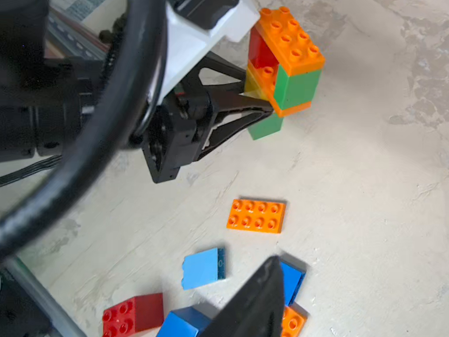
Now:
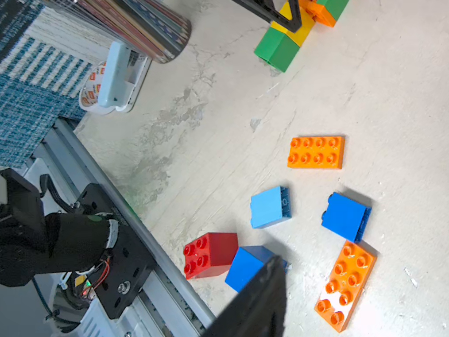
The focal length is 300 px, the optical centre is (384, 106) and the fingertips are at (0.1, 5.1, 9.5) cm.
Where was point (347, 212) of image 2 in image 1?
[288, 275]
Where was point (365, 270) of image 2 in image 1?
[295, 331]
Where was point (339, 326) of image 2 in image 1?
out of view
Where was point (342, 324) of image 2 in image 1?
out of view
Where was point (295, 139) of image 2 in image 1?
[236, 201]
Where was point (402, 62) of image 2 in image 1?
[344, 140]
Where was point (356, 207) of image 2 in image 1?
[293, 271]
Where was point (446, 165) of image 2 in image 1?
[373, 237]
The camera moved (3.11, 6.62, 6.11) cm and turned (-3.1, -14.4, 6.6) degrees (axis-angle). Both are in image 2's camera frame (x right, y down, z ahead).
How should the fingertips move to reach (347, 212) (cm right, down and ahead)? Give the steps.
In image 1: (288, 275)
Lens distortion: small, but non-square pixels can throw off triangulation
Depth ≈ 28.8 cm
Right of the camera ≈ -3.5 cm
Down from the camera ≈ 9.5 cm
From the fingertips = (right, down, depth) − fingertips = (-3.5, 9.5, 28.8) − (0.1, 5.1, 9.5) = (-3.6, 4.4, 19.3) cm
If I closed now, would that point be between the fingertips? no
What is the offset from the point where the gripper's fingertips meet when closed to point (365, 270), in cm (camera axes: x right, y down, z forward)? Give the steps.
In image 1: (295, 331)
Lens distortion: small, but non-square pixels can throw off triangulation
Depth ≈ 27.0 cm
Right of the camera ≈ -1.7 cm
Down from the camera ≈ 13.8 cm
From the fingertips = (right, down, depth) − fingertips = (-1.7, 13.8, 27.0) − (0.1, 5.1, 9.5) = (-1.8, 8.7, 17.5) cm
If I closed now, would that point be between the fingertips? no
